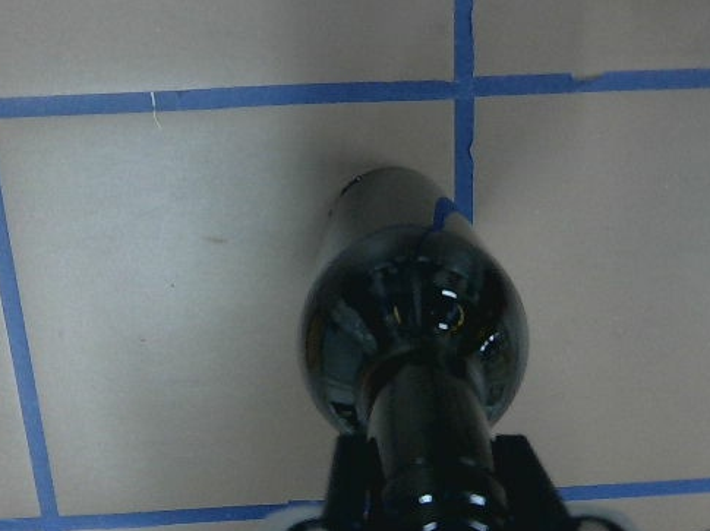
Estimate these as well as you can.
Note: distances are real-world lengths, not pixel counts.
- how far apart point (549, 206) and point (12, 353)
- Point (549, 206) and point (12, 353) sit about 300 millimeters from each other.
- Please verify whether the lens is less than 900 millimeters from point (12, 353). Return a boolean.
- true
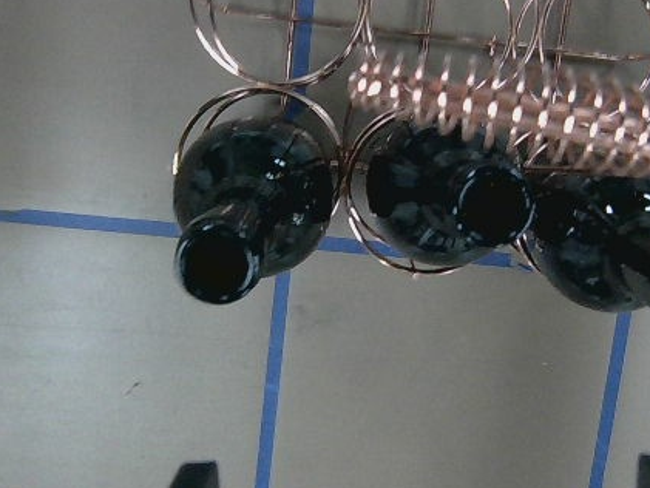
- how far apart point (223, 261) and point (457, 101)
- Point (223, 261) and point (457, 101) sit about 103 millimeters from each other.
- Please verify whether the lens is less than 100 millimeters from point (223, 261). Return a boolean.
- false
